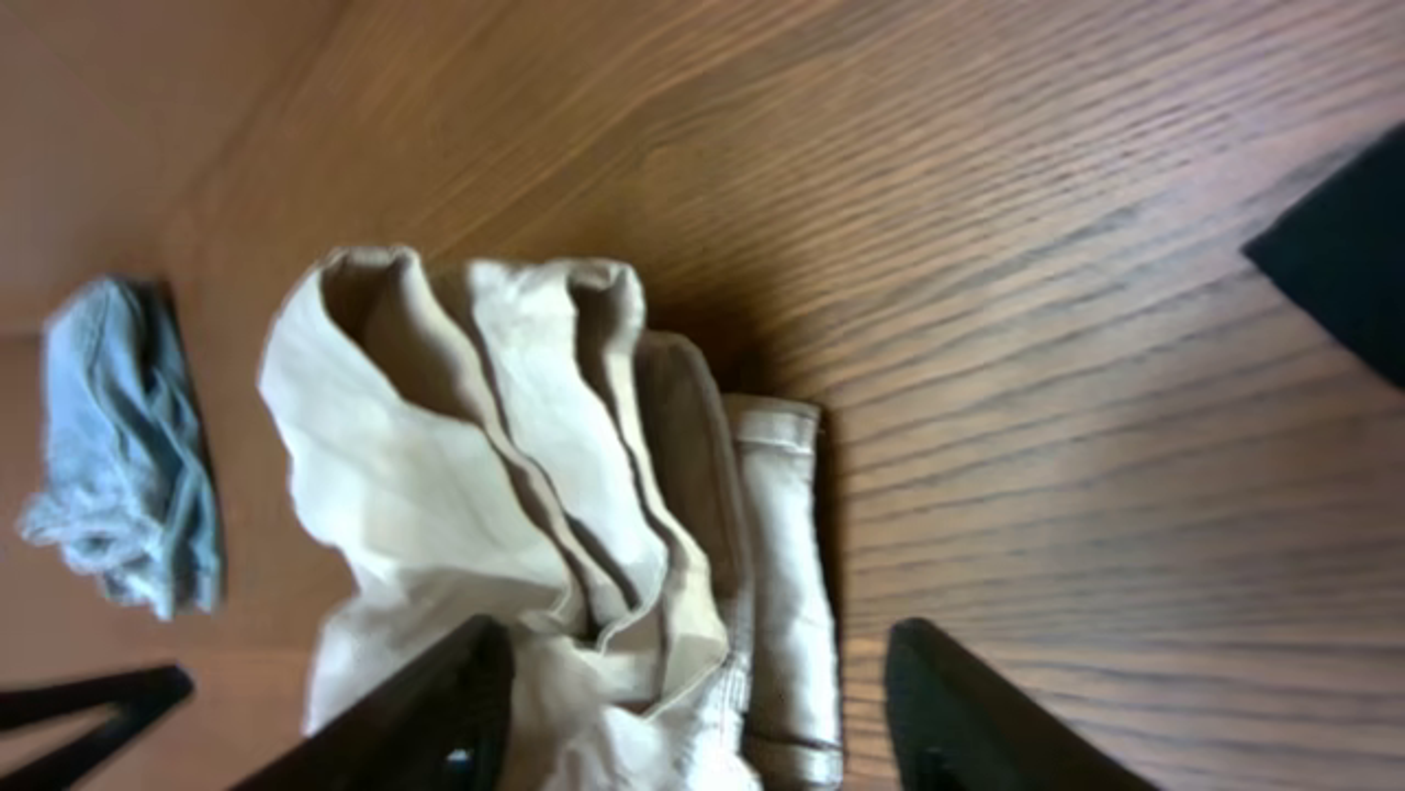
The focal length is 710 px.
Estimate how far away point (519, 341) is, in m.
0.219
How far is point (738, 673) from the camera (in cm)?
24.7
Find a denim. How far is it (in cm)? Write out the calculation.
Pixel: (124, 508)
Edges: (74, 298), (135, 602)
Span in the image = √((135 - 74)² + (602 - 298)²) = 310 px
Physical span ≈ 28.7 cm
Distance = focal length · physical span / span in the image = 710 · 28.7 / 310 = 65.7 cm
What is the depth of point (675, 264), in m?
0.289
